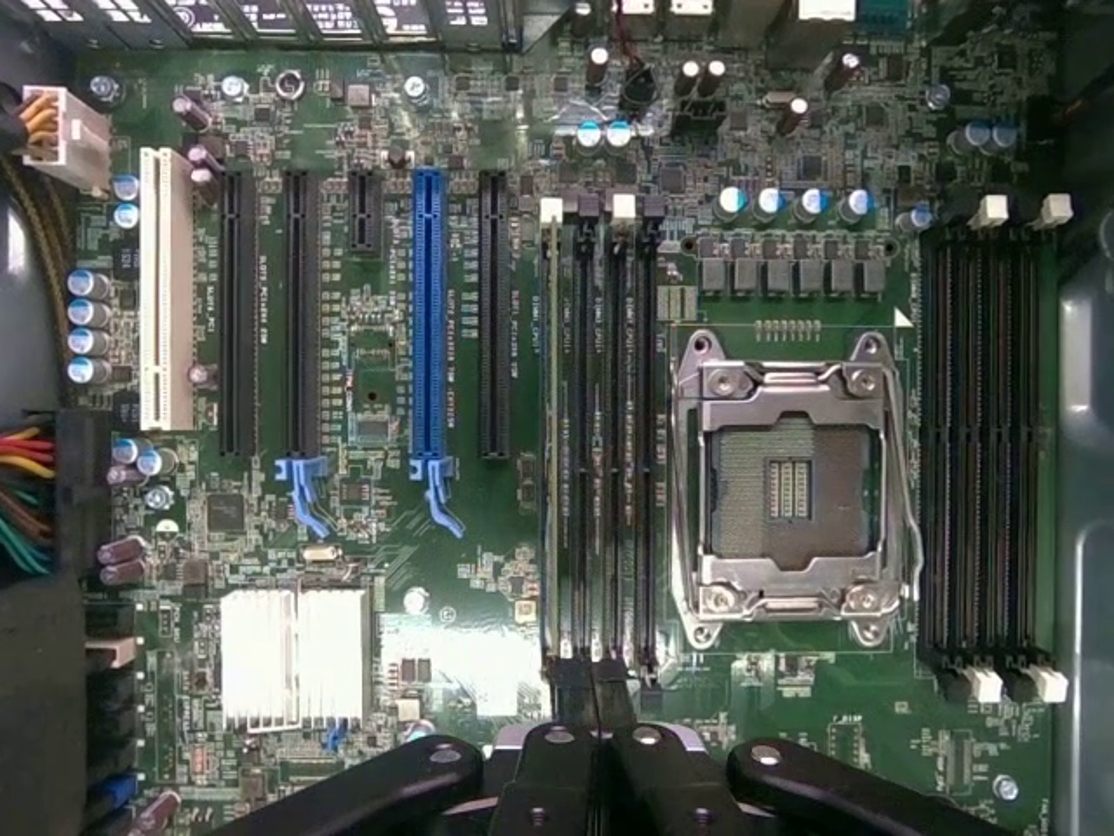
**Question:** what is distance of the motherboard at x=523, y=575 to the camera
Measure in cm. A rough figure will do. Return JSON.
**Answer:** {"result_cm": 22}

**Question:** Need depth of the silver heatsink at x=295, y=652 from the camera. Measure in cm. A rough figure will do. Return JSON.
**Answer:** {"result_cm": 21}

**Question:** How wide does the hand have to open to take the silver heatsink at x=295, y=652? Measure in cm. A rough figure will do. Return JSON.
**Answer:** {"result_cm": 4}

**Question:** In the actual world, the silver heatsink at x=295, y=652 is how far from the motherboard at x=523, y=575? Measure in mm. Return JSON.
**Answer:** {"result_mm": 75}

